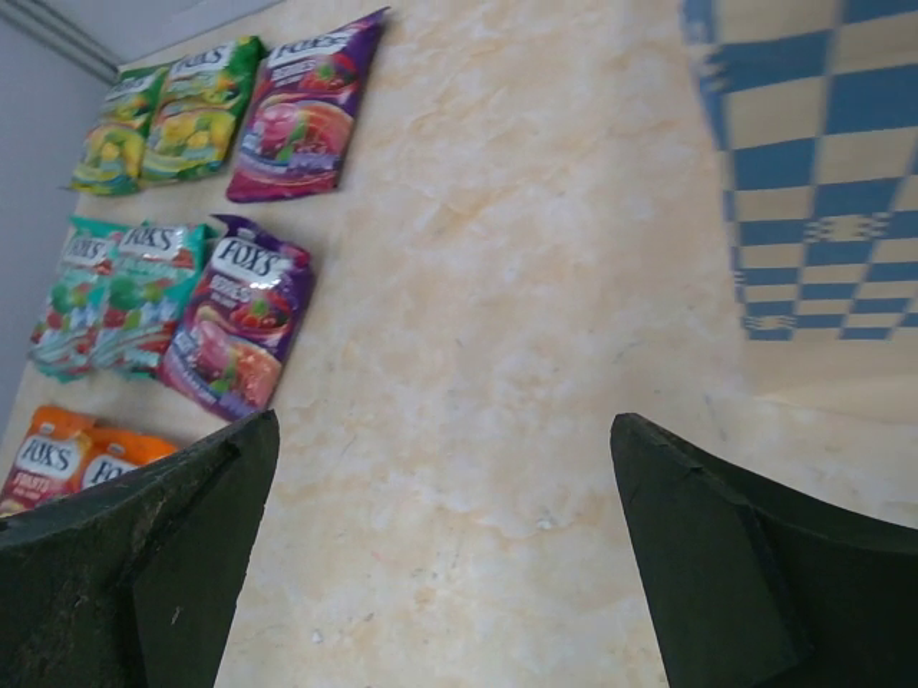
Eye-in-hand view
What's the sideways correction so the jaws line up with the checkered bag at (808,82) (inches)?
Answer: Maybe 1.8 inches to the right.
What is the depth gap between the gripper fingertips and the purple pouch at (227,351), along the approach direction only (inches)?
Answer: Approx. 7.6 inches.
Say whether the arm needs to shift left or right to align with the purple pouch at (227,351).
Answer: Left, that's it.
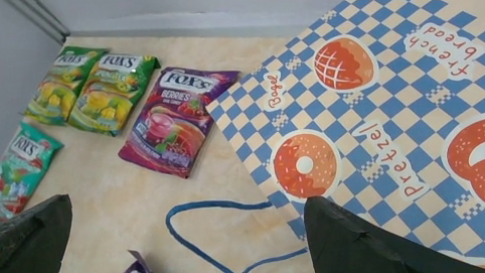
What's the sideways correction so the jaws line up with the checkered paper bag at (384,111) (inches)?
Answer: Maybe 4.9 inches to the right.
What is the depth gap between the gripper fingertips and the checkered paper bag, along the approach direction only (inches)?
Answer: Approx. 3.9 inches.
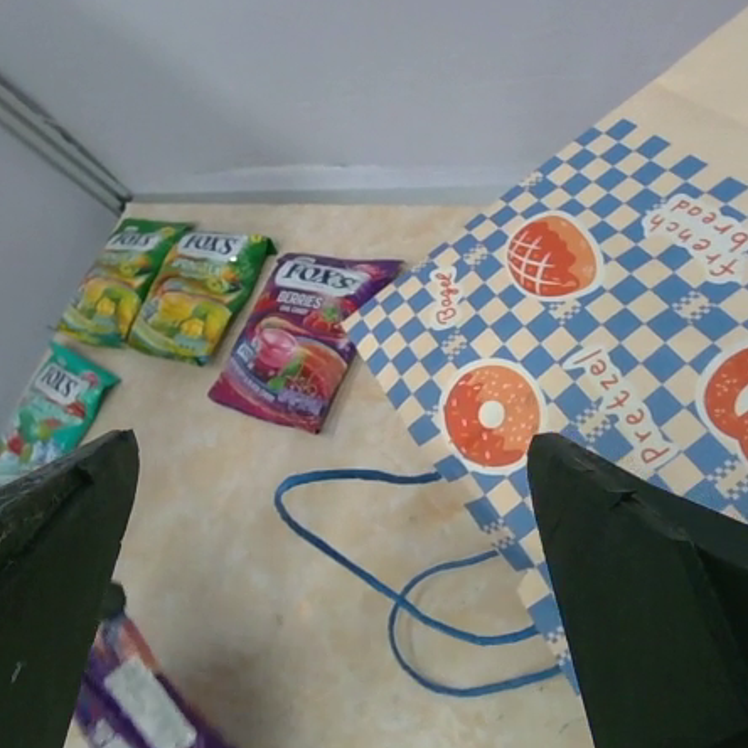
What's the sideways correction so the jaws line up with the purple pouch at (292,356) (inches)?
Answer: Maybe 1.7 inches to the left.
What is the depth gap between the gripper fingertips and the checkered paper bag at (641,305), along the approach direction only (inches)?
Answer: Approx. 4.3 inches.
